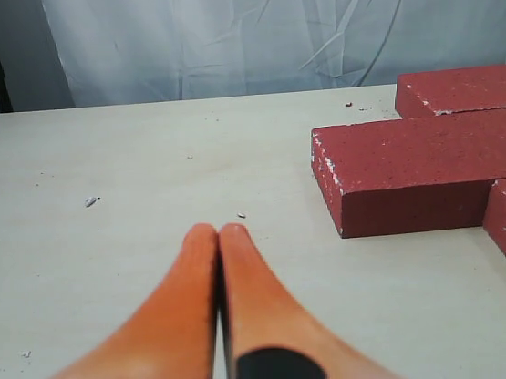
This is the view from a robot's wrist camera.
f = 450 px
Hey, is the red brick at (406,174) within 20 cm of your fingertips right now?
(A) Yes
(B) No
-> (B)
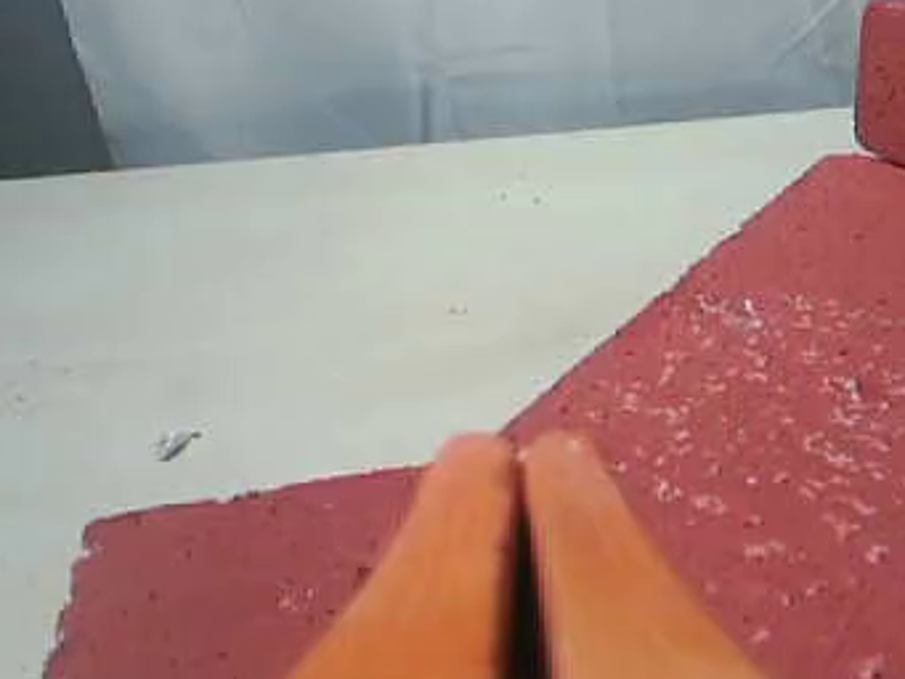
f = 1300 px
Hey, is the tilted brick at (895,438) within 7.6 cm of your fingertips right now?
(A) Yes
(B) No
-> (B)
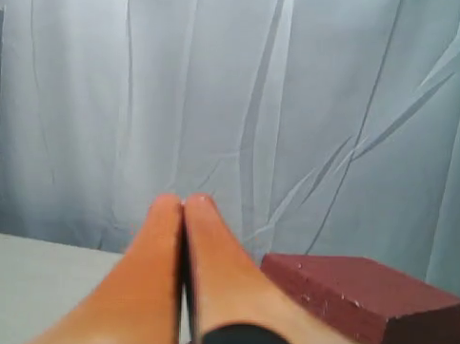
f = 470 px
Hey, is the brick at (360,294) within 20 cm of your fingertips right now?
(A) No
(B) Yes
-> (A)
